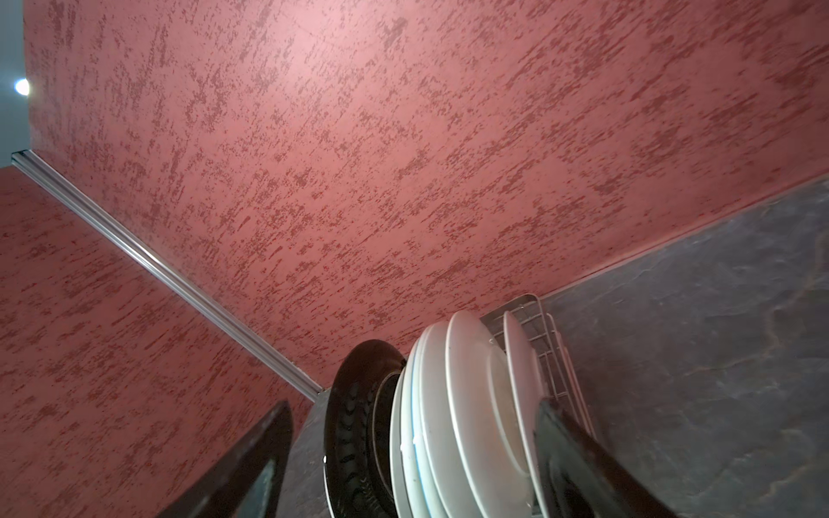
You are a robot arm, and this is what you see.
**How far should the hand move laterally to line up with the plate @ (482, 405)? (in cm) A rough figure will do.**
right: 6

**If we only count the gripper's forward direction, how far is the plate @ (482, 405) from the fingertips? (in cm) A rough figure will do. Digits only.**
11

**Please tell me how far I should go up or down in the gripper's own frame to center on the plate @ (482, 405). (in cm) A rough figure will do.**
down: 14

